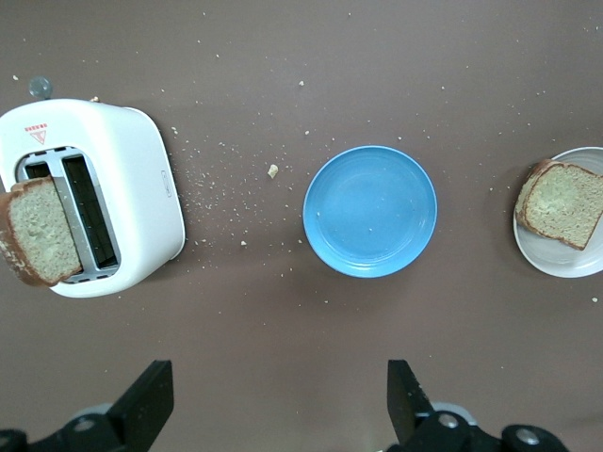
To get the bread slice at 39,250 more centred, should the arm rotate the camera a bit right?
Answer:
no
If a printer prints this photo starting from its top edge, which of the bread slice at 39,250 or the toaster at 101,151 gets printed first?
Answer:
the toaster
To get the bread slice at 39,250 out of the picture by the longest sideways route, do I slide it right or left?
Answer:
right
